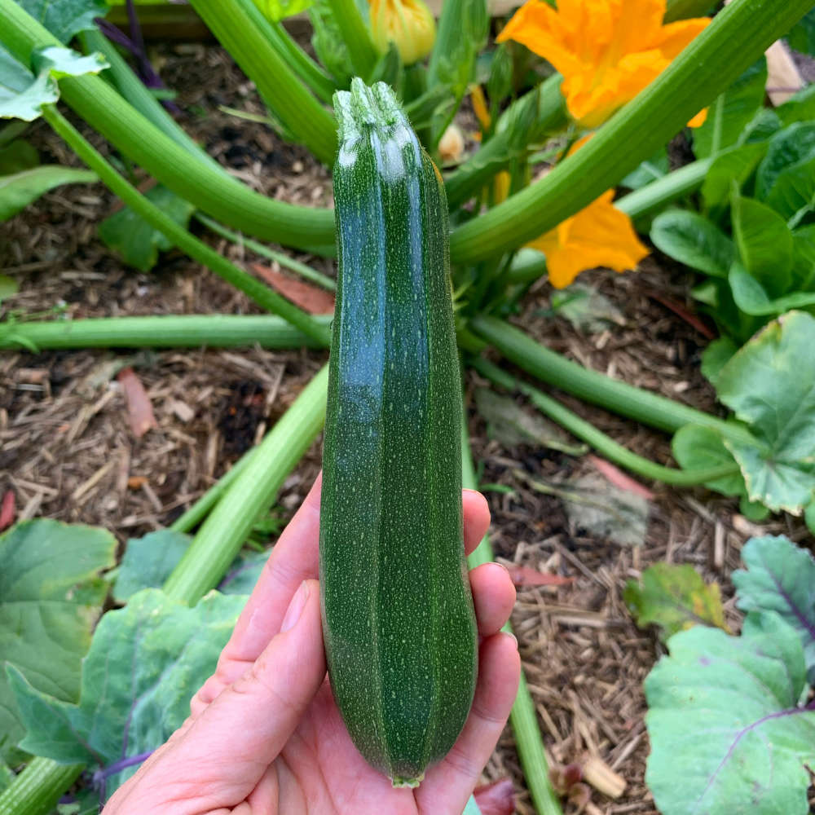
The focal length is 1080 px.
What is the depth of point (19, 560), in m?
0.47
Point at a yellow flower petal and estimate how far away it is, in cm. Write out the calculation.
Pixel: (591, 243)
Edge pixels: (546, 257), (633, 228)
Size in the image = √((633 − 546)² + (257 − 228)²) = 92 px
True size ≈ 4.1 cm
Distance = focal length × true size / size in the image = 1080 × 4.1 / 92 = 48.1 cm
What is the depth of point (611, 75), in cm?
42.2
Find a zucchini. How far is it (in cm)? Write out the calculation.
Pixel: (393, 451)
Edge pixels: (383, 84), (403, 783)
Size in the image = √((403 − 383)² + (783 − 84)²) = 699 px
True size ≈ 22.3 cm
Distance = focal length × true size / size in the image = 1080 × 22.3 / 699 = 34.5 cm
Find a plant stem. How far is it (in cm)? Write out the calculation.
Pixel: (182, 235)
Edge pixels: (42, 112), (326, 345)
Size in the image = √((326 − 42)² + (345 − 112)²) = 367 px
True size ≈ 16.3 cm
Distance = focal length × true size / size in the image = 1080 × 16.3 / 367 = 48.0 cm
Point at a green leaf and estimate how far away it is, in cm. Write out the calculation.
Pixel: (131, 681)
Edge pixels: (38, 755), (244, 596)
Size in the image = √((244 − 38)² + (755 − 596)²) = 260 px
True size ≈ 9.8 cm
Distance = focal length × true size / size in the image = 1080 × 9.8 / 260 = 40.7 cm
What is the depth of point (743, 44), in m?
0.37
